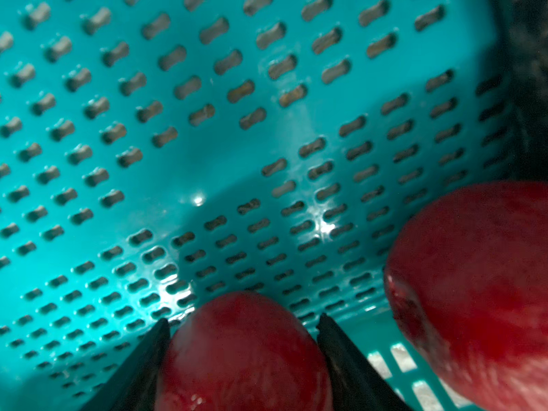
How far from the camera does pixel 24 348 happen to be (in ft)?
0.342

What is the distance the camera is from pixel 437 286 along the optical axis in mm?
74

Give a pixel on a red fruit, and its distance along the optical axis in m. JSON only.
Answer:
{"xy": [245, 355], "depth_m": 0.068}

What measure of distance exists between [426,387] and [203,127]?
0.423 ft

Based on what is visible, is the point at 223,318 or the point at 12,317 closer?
the point at 223,318

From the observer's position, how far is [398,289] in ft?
0.278

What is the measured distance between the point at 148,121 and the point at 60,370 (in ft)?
0.457

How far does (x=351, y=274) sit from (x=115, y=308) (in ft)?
0.366

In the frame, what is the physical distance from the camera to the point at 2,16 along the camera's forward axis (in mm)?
57

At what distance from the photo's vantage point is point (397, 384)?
0.105 metres

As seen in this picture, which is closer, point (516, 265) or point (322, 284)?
point (516, 265)

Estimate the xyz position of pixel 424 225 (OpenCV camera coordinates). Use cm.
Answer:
(4.9, 0.6, 8.4)

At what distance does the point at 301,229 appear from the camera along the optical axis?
100 millimetres

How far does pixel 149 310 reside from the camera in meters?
0.105

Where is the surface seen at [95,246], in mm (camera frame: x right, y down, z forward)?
(-76, 16, 89)

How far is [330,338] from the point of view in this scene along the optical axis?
8.4 cm

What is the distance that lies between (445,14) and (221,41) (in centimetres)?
7.0

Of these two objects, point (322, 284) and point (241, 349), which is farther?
point (322, 284)
